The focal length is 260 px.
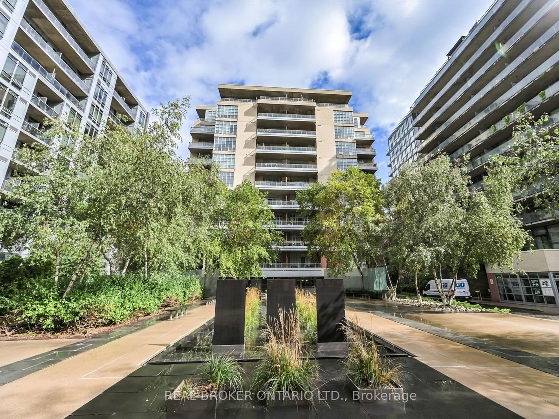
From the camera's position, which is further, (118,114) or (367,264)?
(367,264)

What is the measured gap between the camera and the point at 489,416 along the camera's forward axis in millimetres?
3436

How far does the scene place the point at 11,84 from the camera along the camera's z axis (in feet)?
71.4

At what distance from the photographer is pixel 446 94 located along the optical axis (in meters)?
36.0

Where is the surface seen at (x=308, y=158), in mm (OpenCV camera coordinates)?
(4684, -8110, 41669)

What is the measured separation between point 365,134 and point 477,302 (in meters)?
32.3

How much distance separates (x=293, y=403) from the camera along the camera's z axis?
3957 mm

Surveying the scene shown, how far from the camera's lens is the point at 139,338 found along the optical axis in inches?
340

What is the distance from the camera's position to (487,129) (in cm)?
2890

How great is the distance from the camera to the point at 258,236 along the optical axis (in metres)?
24.8

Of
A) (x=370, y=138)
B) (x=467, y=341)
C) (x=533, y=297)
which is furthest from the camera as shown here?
(x=370, y=138)

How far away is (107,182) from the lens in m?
9.56

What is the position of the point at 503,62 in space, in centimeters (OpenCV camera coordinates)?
(2467, -1617, 2774)

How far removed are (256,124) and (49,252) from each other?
122 ft

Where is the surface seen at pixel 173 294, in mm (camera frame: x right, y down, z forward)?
(-6567, 5264, 16631)

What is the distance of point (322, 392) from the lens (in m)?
4.31

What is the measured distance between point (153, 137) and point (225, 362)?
9.65 metres

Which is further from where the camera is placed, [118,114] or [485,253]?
[485,253]

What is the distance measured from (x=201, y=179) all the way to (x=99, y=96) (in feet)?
74.9

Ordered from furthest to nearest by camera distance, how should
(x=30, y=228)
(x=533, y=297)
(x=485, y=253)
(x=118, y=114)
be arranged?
(x=533, y=297) → (x=485, y=253) → (x=118, y=114) → (x=30, y=228)

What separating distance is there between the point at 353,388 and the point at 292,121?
41.6 metres

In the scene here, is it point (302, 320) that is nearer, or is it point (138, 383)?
point (138, 383)

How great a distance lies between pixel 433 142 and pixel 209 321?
40379 millimetres
